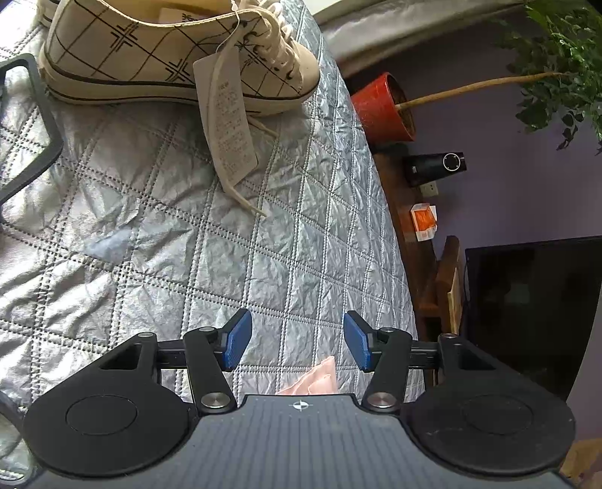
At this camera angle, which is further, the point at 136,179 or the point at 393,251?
the point at 393,251

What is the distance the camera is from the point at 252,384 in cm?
19.9

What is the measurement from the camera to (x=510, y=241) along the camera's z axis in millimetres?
908

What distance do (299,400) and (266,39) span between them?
195mm

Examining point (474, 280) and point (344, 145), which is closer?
point (344, 145)

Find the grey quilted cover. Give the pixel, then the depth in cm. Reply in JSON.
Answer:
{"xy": [151, 233], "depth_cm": 14.8}

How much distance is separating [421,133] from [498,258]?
0.587 meters

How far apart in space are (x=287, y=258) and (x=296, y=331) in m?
0.069

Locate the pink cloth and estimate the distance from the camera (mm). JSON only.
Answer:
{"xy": [312, 380], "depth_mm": 255}

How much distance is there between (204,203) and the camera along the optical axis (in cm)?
18.1

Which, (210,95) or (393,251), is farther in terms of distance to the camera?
(393,251)

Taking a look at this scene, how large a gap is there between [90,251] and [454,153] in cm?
105.0

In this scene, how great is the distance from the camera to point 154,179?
0.495ft

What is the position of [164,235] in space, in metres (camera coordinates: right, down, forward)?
(-0.086, -0.011, 0.155)

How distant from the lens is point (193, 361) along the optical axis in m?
0.076

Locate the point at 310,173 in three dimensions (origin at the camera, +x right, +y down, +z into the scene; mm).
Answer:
(12, -84, 280)

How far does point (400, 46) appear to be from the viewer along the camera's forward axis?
0.621 metres

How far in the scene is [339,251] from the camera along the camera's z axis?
0.309 metres

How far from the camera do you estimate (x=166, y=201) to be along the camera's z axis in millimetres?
158
